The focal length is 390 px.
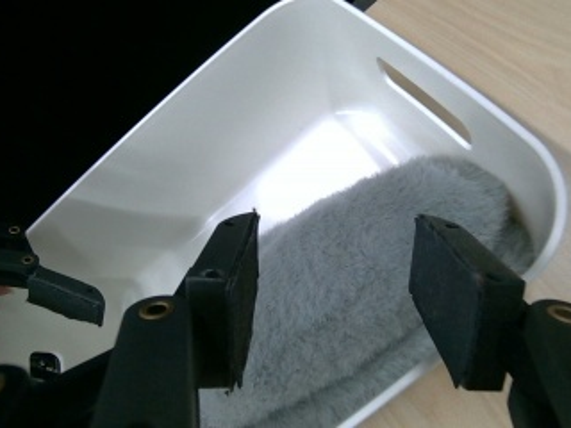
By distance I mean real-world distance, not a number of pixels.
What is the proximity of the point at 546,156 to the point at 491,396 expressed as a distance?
0.406 feet

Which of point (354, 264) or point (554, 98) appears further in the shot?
point (554, 98)

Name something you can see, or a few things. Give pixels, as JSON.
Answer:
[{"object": "slot handle", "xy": [425, 100]}]

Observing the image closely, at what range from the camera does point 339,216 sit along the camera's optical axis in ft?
0.61

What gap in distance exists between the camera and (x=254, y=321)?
17.8cm

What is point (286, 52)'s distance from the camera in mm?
240

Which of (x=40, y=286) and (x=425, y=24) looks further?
(x=425, y=24)

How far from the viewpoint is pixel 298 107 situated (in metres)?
0.27

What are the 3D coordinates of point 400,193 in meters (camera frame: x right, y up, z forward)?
(0.053, 0.010, 0.178)

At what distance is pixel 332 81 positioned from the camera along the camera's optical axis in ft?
0.85

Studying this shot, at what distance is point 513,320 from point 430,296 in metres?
0.02

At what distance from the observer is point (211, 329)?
0.239 feet

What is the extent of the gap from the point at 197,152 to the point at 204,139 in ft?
0.04

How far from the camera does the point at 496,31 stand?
258 mm

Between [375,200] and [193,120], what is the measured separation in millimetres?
133

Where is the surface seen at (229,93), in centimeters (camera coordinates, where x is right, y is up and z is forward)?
(-3.6, 7.7, 24.7)

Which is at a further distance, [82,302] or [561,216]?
[82,302]

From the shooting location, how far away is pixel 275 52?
23.8 centimetres
